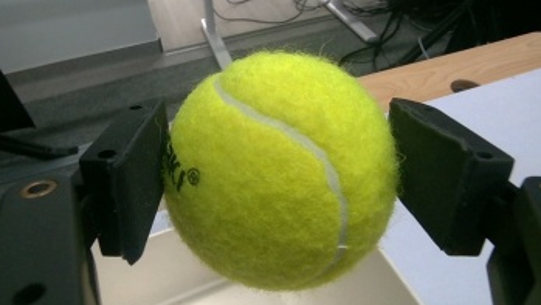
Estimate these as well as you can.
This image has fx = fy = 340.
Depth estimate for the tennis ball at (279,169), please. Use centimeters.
around 8.2 centimeters
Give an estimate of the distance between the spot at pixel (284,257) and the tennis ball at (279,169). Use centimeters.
around 2.3 centimeters
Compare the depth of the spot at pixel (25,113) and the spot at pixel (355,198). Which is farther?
the spot at pixel (25,113)
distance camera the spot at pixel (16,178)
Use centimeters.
around 115.7 centimeters
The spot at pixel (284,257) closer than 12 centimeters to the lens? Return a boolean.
true
